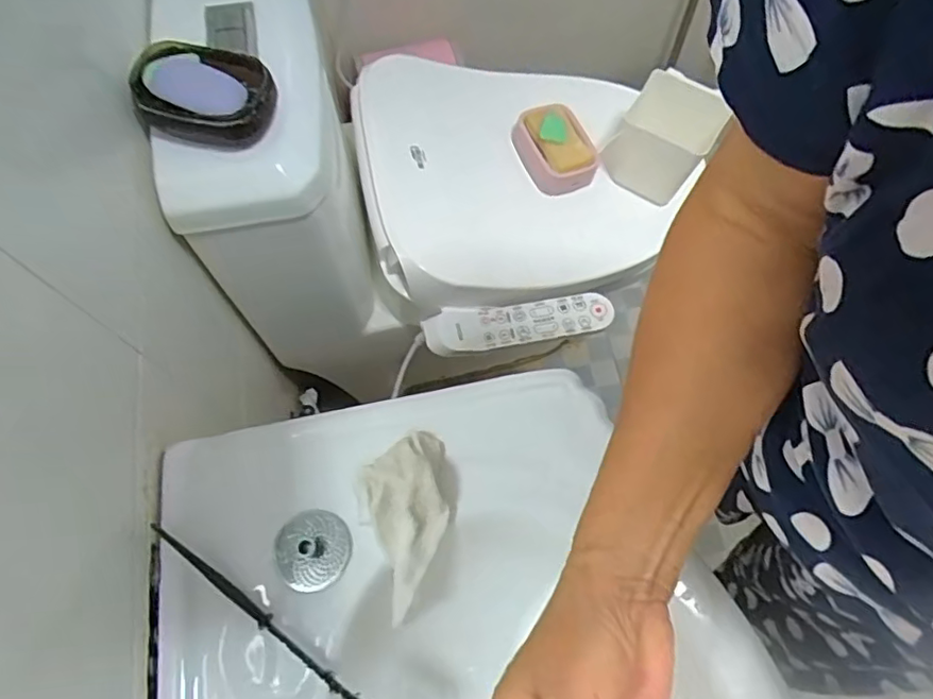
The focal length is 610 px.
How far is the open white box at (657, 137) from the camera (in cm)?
81.9
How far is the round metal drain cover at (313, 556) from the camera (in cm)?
44.0
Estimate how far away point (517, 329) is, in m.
0.774
